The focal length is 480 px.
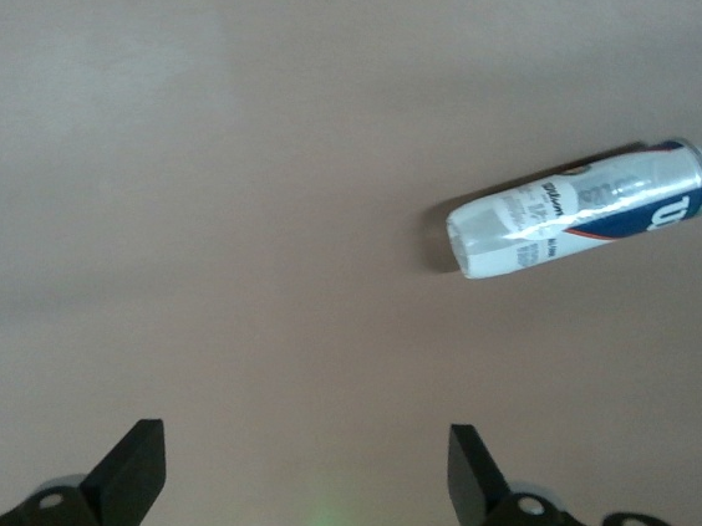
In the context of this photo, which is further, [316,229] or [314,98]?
[316,229]

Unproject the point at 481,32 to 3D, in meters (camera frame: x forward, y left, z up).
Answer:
(0.426, -0.114, 0.202)

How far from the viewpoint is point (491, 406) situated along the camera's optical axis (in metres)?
0.57

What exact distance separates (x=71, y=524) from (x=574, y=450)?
25.05 inches

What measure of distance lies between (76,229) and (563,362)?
541mm

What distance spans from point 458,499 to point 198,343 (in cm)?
42.8

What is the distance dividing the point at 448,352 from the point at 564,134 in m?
0.25

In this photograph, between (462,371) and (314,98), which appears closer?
(314,98)

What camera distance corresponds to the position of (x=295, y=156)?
0.45m

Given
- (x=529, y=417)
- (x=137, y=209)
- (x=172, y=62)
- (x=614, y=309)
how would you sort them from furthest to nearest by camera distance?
(x=529, y=417), (x=614, y=309), (x=137, y=209), (x=172, y=62)

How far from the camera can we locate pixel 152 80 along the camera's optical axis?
421 millimetres

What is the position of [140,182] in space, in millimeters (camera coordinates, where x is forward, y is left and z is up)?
(452, 200, 77)

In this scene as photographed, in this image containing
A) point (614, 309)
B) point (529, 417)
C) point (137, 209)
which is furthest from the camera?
point (529, 417)

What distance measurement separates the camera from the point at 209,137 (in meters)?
0.44

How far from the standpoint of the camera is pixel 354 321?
51.9cm

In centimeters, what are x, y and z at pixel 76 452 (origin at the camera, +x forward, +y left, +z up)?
(55.9, 32.7, -22.6)

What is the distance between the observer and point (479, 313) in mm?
526

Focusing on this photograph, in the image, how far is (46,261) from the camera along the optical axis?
47.3 cm

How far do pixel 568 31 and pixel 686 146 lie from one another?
143 mm

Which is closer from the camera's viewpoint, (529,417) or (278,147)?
(278,147)

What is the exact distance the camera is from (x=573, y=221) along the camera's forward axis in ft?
1.37

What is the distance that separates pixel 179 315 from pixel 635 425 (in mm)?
558

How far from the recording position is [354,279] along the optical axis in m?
0.50
